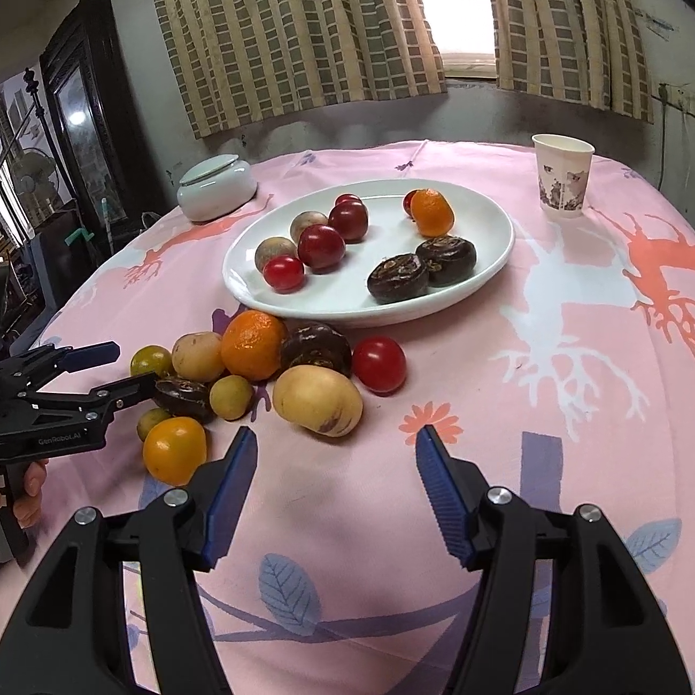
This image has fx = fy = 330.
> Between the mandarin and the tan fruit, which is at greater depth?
The farther one is the mandarin.
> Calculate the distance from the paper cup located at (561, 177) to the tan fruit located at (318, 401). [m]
Somewhere around 0.324 metres.
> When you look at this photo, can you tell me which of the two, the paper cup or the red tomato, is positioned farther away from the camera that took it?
It's the paper cup.
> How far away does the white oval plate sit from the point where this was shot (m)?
0.186 metres or so.
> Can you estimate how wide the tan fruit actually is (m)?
Around 0.031 metres, I'd say.
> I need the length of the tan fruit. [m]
0.047 metres or so.
